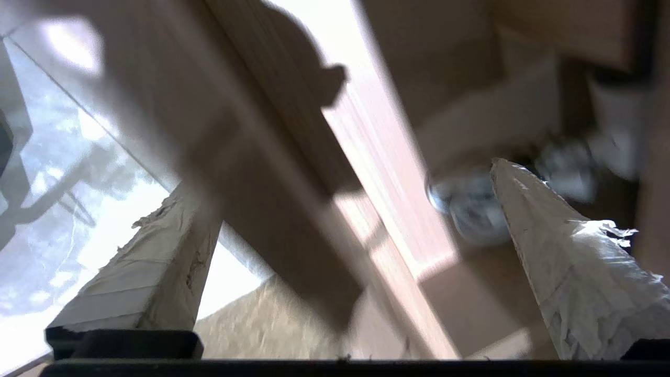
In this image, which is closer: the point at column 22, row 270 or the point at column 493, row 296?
point at column 493, row 296
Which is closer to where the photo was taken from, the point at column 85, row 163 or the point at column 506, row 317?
point at column 506, row 317
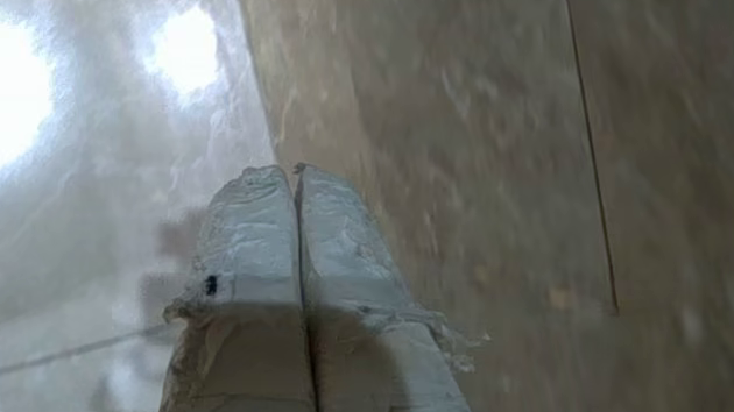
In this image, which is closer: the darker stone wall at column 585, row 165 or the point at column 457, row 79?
darker stone wall at column 585, row 165
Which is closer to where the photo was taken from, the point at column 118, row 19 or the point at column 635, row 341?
point at column 635, row 341
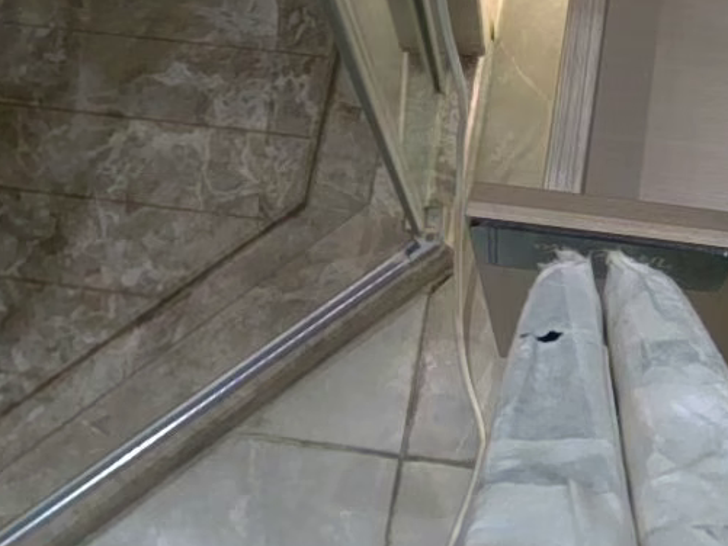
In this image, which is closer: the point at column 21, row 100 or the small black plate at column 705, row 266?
small black plate at column 705, row 266
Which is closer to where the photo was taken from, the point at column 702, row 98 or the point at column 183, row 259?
point at column 702, row 98
